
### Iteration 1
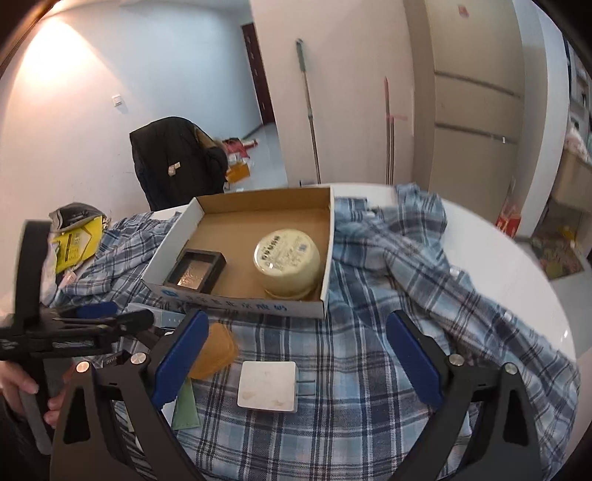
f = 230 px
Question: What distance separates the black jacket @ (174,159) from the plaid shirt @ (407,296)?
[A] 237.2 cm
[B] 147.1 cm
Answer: [B]

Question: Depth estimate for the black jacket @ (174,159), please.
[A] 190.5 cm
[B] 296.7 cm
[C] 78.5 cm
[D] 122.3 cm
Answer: [D]

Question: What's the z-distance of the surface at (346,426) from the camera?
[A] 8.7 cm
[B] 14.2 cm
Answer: [B]

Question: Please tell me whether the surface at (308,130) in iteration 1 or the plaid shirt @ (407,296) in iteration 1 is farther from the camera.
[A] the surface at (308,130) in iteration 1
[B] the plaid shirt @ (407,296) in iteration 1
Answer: [A]


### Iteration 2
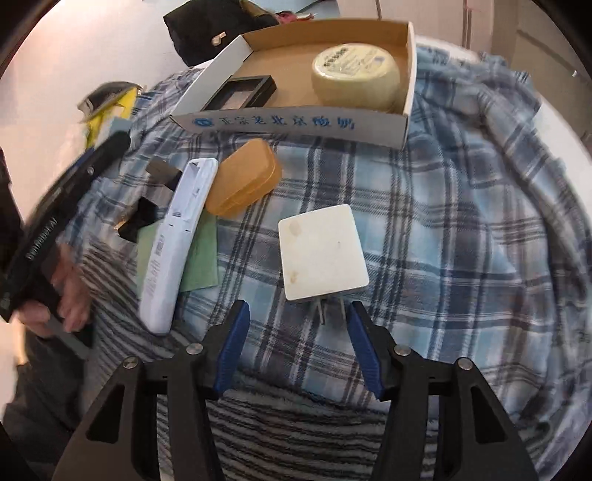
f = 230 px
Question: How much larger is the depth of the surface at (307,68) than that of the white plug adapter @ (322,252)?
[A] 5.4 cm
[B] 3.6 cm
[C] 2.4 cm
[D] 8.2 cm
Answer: [D]

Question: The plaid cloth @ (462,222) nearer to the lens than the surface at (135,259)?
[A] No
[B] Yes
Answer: [B]

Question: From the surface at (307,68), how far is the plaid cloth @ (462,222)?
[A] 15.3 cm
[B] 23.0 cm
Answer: [B]

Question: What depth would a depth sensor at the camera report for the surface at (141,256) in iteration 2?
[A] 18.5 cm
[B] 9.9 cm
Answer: [A]

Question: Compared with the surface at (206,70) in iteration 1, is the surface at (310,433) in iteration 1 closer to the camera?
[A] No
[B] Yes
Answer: [B]

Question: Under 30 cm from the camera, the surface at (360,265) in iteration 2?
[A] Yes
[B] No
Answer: [A]

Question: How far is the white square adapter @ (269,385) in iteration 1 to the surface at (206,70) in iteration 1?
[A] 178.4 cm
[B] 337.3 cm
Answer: [B]

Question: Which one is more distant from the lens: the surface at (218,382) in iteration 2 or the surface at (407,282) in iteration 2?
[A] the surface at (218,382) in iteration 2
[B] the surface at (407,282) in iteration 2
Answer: [B]

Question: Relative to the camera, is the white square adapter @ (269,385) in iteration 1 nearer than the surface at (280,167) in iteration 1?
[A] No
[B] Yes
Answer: [B]

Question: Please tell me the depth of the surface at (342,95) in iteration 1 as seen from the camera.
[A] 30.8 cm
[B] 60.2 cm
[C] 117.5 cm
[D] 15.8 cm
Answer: [C]

